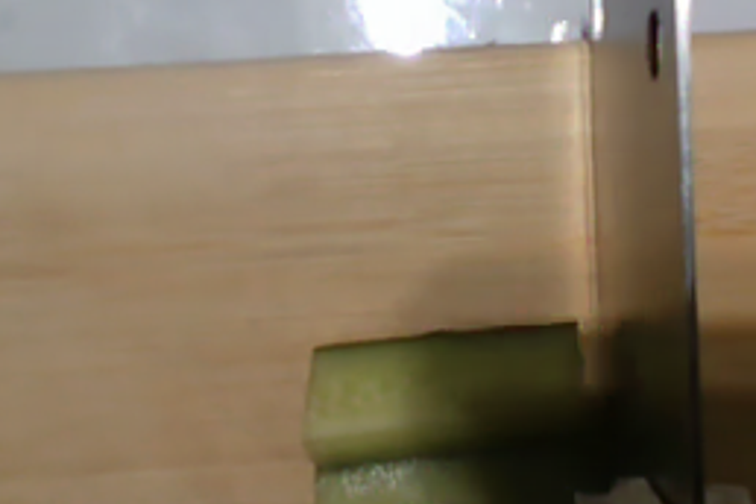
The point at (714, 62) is 0.7 inches above the counter.
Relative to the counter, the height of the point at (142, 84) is 0.7 inches.
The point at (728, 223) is 0.7 inches above the counter.
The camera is 10.7 inches above the counter.
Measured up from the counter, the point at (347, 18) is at 0.0 inches.
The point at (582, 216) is 0.7 inches above the counter.
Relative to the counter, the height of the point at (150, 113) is 0.7 inches.
